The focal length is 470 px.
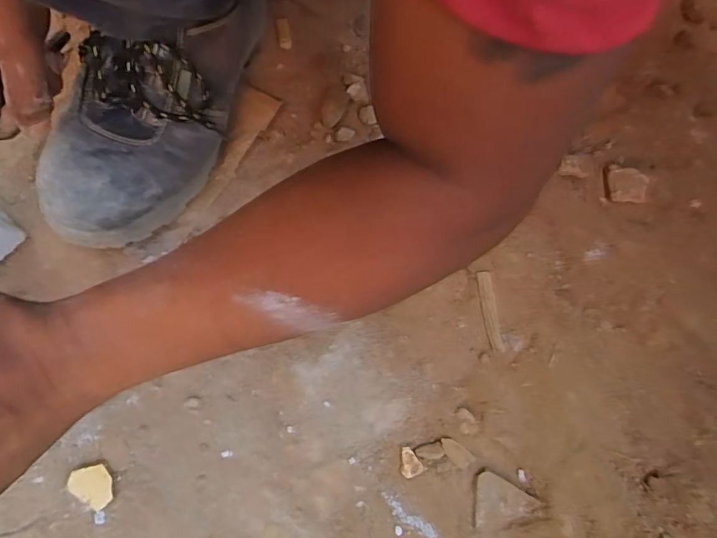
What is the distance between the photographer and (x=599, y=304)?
1.281 feet

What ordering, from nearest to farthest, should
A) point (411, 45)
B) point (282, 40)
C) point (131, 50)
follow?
1. point (411, 45)
2. point (131, 50)
3. point (282, 40)

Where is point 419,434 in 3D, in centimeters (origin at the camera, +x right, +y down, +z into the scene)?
(4.7, 12.7, 36.0)

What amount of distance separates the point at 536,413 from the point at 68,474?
0.364m

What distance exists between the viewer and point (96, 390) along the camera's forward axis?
0.209 metres

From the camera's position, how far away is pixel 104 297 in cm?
20.8

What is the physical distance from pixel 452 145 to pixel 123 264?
322 millimetres

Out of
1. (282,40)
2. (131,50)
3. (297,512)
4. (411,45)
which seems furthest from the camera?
(282,40)

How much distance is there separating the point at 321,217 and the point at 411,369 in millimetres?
211

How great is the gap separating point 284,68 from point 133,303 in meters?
0.292

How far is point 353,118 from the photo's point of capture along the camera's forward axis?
407mm

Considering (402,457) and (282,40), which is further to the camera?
(282,40)

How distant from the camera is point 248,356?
0.370m

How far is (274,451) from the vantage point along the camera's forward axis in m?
0.355

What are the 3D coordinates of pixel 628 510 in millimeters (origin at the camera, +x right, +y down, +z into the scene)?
(208, 186, 361)

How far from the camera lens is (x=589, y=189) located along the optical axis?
42.3cm

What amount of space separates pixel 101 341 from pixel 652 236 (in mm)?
403

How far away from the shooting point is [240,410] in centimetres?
36.5

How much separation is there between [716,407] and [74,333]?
46.2 centimetres

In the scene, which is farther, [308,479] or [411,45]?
[308,479]

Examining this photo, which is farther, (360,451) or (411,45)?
(360,451)

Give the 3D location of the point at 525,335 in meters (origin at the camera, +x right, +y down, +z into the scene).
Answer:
(0.135, 0.053, 0.378)

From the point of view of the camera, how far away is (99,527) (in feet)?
1.165
